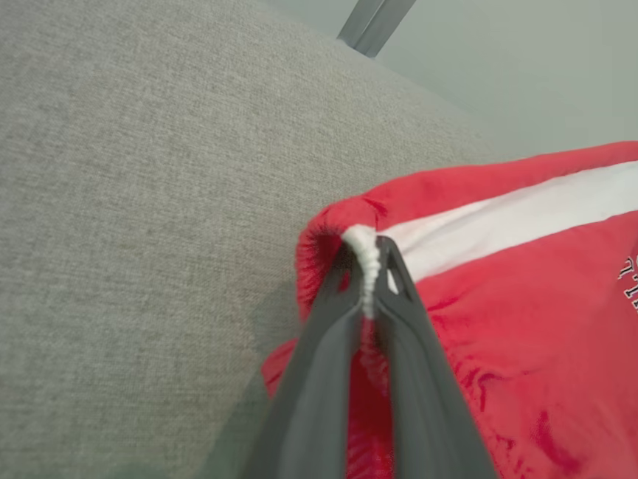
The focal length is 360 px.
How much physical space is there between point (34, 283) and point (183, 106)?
0.090m

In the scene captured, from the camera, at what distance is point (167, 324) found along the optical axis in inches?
4.45

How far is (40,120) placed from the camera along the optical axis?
4.94 inches

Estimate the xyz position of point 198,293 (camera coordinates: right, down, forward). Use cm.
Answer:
(-3.9, 1.7, 12.1)

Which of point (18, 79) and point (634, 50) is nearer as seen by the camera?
point (18, 79)

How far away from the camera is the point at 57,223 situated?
11.2 centimetres

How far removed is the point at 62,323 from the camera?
101 millimetres

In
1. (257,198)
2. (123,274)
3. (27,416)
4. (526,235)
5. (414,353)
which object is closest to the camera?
(414,353)

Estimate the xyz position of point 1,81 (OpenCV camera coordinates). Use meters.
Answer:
(-0.108, -0.054, 0.126)

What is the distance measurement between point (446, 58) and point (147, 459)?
671 millimetres

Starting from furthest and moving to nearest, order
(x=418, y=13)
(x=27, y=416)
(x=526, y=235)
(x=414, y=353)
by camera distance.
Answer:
1. (x=418, y=13)
2. (x=526, y=235)
3. (x=27, y=416)
4. (x=414, y=353)

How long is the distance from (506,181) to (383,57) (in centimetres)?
50.1

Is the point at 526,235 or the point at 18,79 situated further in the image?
the point at 526,235

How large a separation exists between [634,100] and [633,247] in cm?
68.1

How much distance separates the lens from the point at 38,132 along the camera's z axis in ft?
0.404

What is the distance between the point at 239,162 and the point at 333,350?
10.9 cm

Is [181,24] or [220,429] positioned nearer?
[220,429]

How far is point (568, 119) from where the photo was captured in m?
0.697

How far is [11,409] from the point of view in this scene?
0.089m

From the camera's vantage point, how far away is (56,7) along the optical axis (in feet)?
0.506

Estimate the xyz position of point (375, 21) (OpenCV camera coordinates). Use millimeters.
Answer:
(87, -342, 543)

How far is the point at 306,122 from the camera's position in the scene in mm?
192
